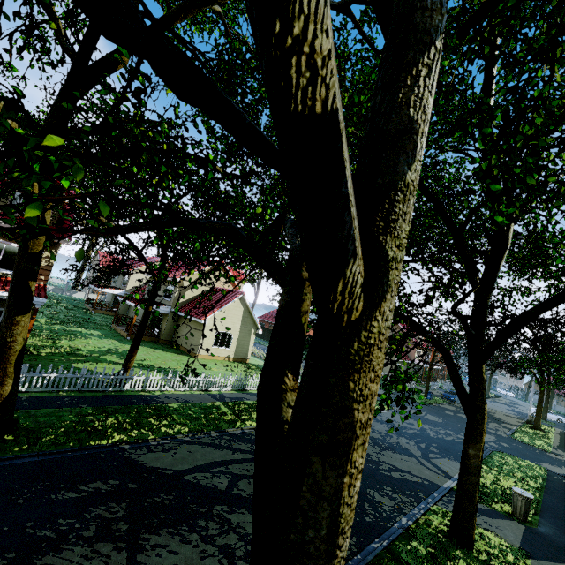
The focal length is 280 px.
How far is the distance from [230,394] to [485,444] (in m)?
19.3

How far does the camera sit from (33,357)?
1487 centimetres

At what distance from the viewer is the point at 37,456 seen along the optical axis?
7.95 meters

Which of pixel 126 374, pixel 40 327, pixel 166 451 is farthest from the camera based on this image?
pixel 40 327

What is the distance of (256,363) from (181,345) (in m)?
7.69

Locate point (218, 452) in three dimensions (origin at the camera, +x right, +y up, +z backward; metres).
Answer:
(-2.39, -6.34, -10.53)

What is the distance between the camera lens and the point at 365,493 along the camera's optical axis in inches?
405

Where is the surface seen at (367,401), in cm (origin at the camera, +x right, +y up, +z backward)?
(53, -74, -177)

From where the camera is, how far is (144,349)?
75.5 feet

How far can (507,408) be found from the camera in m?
46.5

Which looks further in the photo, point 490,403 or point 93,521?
point 490,403

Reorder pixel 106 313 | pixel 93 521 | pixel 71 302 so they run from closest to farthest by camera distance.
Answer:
pixel 93 521 < pixel 106 313 < pixel 71 302

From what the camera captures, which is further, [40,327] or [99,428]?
[40,327]

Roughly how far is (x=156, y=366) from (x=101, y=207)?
18.9m

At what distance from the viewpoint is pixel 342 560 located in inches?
64.2

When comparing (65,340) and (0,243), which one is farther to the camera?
(65,340)

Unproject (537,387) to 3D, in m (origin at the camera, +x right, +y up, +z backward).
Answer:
(68.74, -28.47, -76.25)

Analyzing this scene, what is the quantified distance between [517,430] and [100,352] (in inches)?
1553

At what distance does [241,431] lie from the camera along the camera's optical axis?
12.9 m

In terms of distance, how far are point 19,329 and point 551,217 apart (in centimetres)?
1444

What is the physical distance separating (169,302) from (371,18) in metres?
25.8

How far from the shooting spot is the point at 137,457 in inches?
354

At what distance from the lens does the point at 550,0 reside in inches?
147
